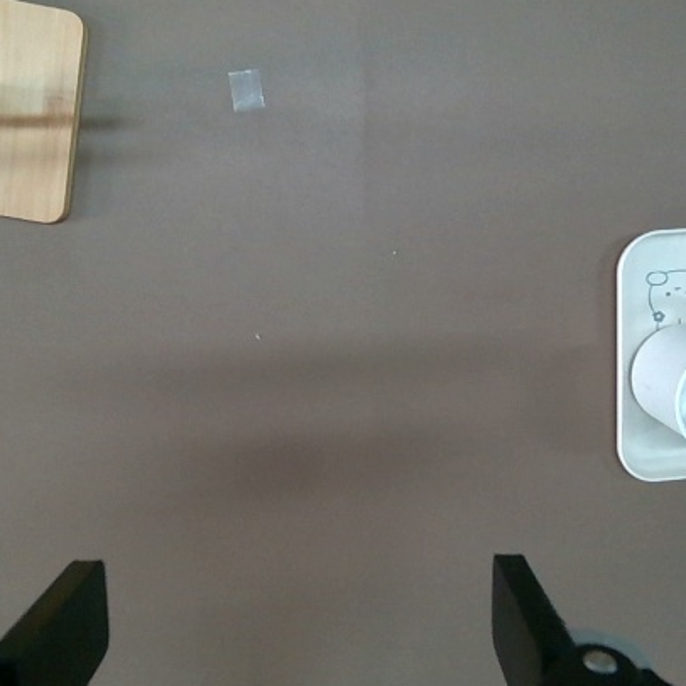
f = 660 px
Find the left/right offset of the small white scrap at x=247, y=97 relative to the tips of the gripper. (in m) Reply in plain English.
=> Should be 0.066 metres to the left.
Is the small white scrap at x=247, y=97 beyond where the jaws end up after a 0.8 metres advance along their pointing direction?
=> no
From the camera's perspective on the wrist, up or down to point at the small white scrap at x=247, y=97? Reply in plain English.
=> Direction: up.
